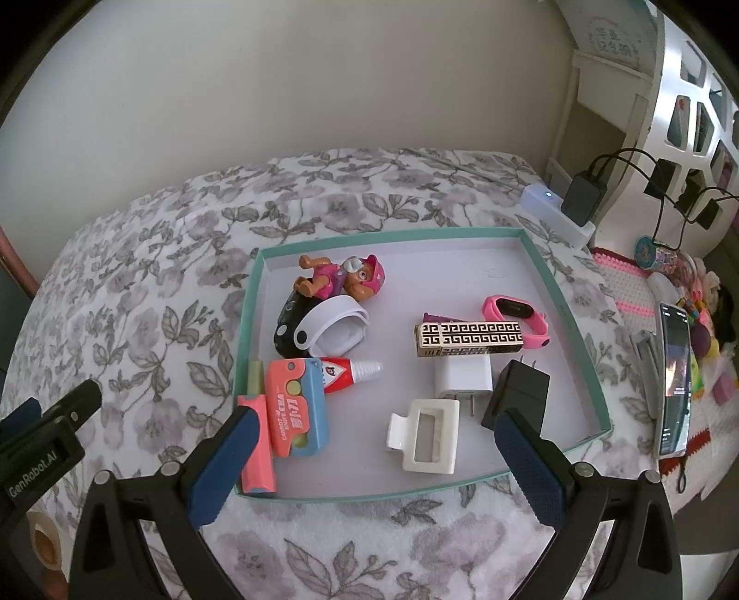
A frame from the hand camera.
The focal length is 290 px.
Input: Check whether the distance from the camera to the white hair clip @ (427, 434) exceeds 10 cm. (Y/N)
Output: Y
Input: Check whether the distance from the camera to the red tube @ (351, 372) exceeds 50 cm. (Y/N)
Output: N
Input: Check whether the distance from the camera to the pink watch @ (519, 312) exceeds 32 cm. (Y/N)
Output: N
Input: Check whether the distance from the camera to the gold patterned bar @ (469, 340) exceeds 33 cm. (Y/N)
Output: N
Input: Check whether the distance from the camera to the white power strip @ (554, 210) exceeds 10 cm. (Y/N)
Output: Y
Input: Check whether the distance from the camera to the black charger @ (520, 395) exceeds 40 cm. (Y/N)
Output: N
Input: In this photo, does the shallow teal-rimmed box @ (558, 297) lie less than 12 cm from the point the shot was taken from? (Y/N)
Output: N
